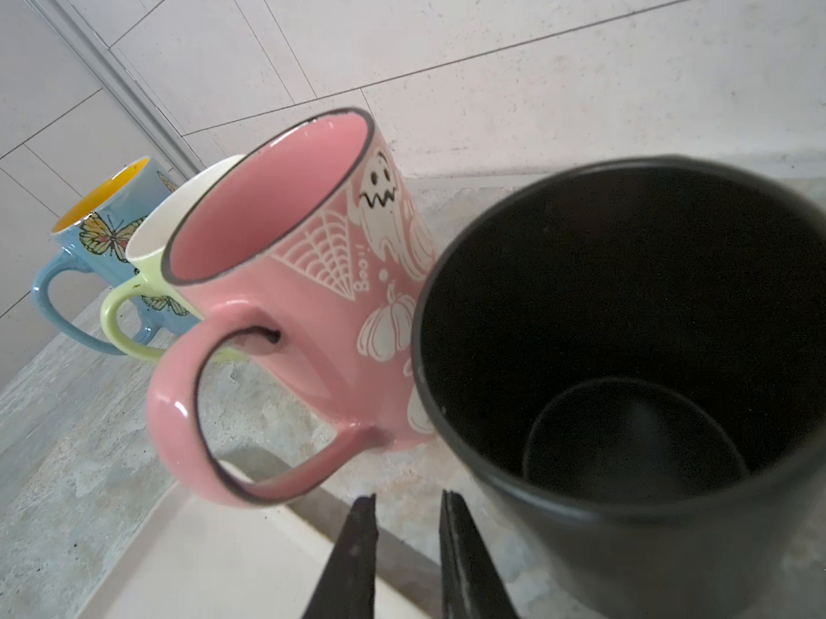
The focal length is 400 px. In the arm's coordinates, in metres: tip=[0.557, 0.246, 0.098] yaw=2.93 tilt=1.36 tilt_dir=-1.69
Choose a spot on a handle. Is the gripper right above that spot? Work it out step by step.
Handle: at (174, 423)
Spot straight below the gripper: (489, 605)
Offset right in the image ≈ -0.046 m
Offset up in the image ≈ 0.017 m
Image right, in the arm's axes = (cos(yaw), sin(yaw)) = (cos(2.93), sin(2.93)) = (-0.978, 0.210)
Image up, in the arm's axes = (-sin(yaw), cos(yaw)) = (-0.210, -0.978)
Move = offset right * image right + offset up * image up = -0.046 * (-0.978, 0.210) + 0.017 * (-0.210, -0.978) = (0.041, -0.026) m
New position = tip + move = (0.557, 0.246) + (0.041, -0.026) = (0.598, 0.220) m
Length of the move = sqrt(0.041^2 + (-0.026)^2) = 0.049 m
Lined up (within 0.02 m)? 0.049 >= 0.02, so no
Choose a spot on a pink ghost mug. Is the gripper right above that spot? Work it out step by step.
Pink ghost mug: at (302, 252)
Spot straight below the gripper: (489, 605)
Offset right in the image ≈ -0.010 m
Offset up in the image ≈ 0.049 m
Image right, in the arm's axes = (cos(yaw), sin(yaw)) = (cos(2.93), sin(2.93)) = (-0.978, 0.210)
Image up, in the arm's axes = (-sin(yaw), cos(yaw)) = (-0.210, -0.978)
Move = offset right * image right + offset up * image up = -0.010 * (-0.978, 0.210) + 0.049 * (-0.210, -0.978) = (-0.001, -0.050) m
New position = tip + move = (0.557, 0.246) + (-0.001, -0.050) = (0.556, 0.196) m
Length of the move = sqrt((-0.001)^2 + (-0.050)^2) = 0.050 m
Lined up (within 0.02 m)? 0.050 >= 0.02, so no
